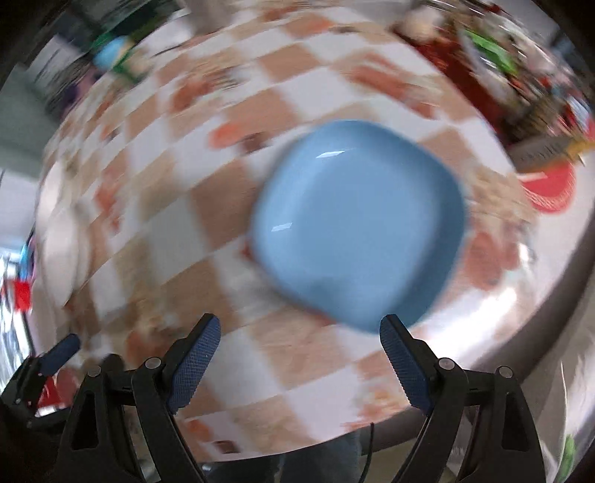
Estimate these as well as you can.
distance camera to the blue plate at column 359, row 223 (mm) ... 156
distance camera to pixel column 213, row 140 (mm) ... 177
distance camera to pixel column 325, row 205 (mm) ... 160
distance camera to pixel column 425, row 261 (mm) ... 148
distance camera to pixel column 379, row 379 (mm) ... 146
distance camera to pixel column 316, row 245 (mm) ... 159
